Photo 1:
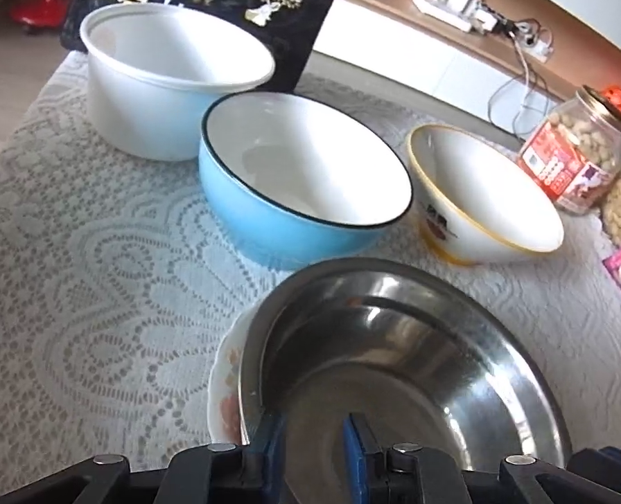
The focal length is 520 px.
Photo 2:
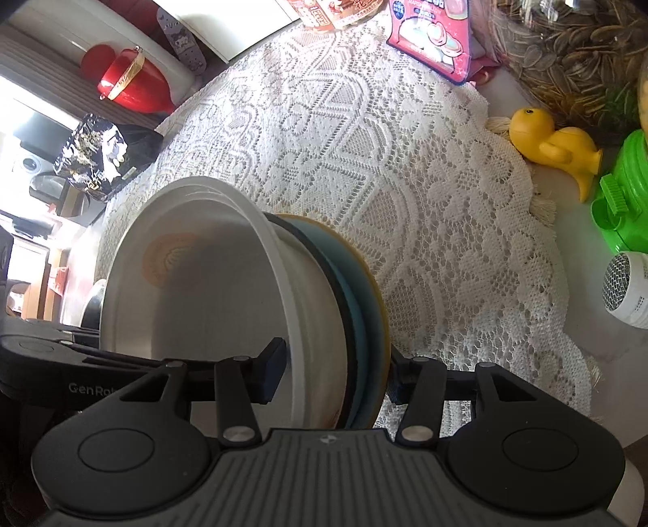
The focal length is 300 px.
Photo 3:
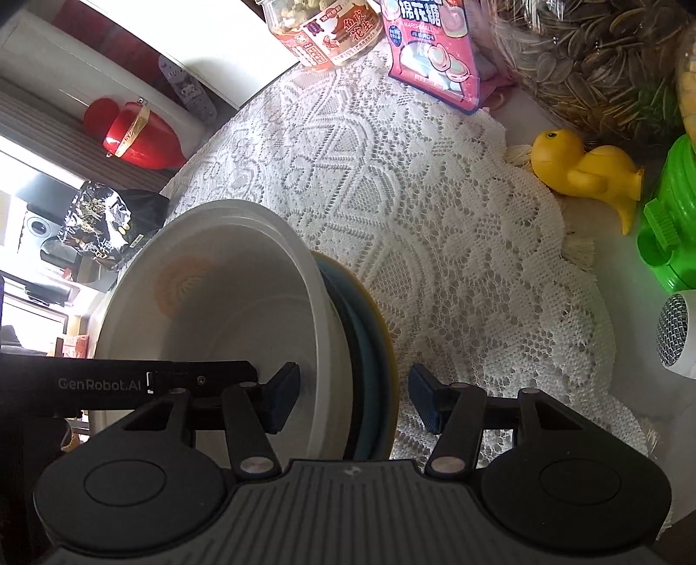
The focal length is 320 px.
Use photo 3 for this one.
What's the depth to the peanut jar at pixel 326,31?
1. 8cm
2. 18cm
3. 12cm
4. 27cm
4
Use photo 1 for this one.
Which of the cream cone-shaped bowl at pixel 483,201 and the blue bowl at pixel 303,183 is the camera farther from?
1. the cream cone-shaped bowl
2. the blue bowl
1
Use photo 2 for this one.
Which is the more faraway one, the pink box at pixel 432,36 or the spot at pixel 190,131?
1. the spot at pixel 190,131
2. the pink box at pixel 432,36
1
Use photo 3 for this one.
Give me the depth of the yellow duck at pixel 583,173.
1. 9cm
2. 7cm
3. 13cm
3
